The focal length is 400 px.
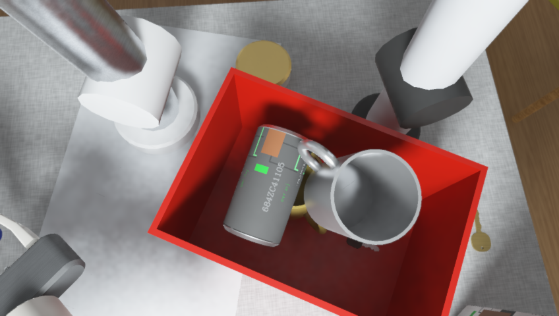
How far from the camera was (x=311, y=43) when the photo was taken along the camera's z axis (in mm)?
660

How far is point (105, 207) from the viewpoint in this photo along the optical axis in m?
0.570

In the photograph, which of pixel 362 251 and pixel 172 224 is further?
pixel 362 251

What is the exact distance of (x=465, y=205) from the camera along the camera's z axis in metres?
0.430

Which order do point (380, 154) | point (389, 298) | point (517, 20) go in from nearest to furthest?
point (380, 154), point (389, 298), point (517, 20)

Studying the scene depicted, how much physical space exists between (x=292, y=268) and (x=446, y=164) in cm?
24.6

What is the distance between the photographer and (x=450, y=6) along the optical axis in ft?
1.001

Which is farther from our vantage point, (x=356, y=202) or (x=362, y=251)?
(x=362, y=251)

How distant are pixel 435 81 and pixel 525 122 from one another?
51.87 inches

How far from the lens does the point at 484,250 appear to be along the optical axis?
57.0cm

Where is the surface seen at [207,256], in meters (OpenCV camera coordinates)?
(-0.070, 0.096, 0.391)

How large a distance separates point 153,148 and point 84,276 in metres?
0.196

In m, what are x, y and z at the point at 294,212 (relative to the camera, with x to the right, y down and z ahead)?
(0.019, 0.069, 0.506)

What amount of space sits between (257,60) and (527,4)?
152.6 centimetres

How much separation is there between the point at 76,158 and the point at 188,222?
0.696ft

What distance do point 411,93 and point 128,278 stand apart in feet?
1.419

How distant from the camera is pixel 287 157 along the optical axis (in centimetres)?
41.7

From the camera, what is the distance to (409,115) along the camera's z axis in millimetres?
423

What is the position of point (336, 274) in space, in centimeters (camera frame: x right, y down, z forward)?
(7.9, 16.0, 55.2)

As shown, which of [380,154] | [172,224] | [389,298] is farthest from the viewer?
[389,298]

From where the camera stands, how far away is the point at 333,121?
1.510 ft

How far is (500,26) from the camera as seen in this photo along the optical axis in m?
0.306
